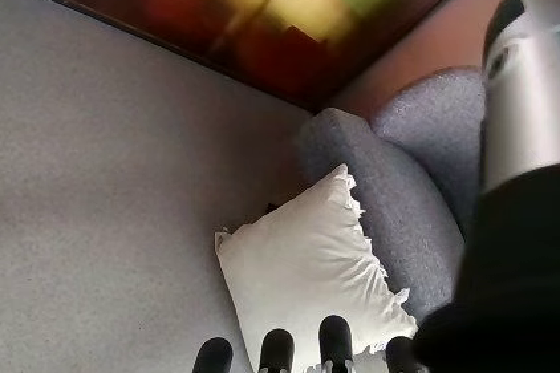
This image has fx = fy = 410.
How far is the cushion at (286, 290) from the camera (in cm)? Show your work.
True size ~ 35.7 cm
Edges: (238, 313), (372, 252)
Apparent size = sqrt((372 - 238)**2 + (313 - 252)**2) = 147 px
Distance = focal length * true size / apparent size = 410 * 35.7 / 147 = 99.6 cm
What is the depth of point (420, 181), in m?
1.322
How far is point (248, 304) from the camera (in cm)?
98.8
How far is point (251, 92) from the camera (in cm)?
157.1
